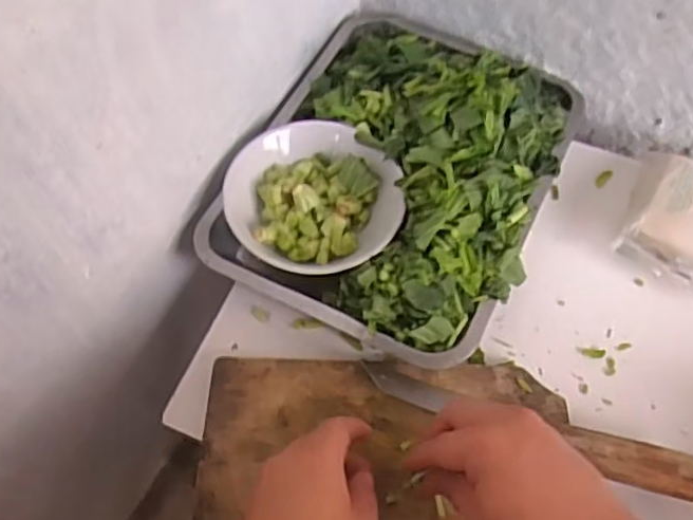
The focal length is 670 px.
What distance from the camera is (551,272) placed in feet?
1.987

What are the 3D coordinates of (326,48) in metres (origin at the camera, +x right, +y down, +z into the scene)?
(-0.020, -0.212, 0.675)

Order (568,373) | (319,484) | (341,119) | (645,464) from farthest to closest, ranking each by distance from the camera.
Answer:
(341,119)
(568,373)
(645,464)
(319,484)

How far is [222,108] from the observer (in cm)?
55.3

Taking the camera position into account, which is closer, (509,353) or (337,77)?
(509,353)

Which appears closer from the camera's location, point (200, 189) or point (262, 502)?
point (262, 502)

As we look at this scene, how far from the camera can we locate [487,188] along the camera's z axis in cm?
55.2

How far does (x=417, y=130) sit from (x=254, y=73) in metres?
0.150

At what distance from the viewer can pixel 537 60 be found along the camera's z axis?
0.672m

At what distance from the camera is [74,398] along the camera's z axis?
1.843 ft

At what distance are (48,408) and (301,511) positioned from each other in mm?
251

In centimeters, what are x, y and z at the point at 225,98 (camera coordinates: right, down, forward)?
(-10.0, -13.3, 55.1)

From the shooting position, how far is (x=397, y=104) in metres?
0.602

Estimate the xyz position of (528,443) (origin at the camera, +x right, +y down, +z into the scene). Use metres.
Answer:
(0.104, 0.105, 0.391)

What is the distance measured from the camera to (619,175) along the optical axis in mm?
654

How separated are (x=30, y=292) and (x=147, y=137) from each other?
0.132 meters

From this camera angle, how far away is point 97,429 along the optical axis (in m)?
0.627

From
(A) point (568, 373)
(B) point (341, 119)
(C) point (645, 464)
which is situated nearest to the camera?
(C) point (645, 464)

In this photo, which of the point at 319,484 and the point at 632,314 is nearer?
the point at 319,484

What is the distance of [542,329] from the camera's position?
0.582m

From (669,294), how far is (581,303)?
75 mm

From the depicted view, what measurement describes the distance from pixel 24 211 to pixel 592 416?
44.4 centimetres

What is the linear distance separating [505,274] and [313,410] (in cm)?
18.8
